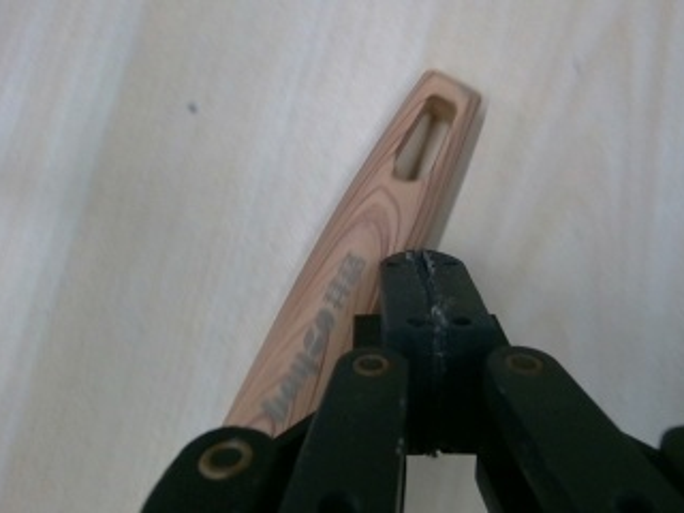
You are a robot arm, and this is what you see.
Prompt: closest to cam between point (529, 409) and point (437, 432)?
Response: point (529, 409)

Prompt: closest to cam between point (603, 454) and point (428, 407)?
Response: point (603, 454)

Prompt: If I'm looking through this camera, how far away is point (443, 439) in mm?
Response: ~82 millimeters

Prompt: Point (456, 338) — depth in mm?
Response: ~81 millimeters

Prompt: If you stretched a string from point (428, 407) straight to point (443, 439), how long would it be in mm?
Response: ~7 millimeters

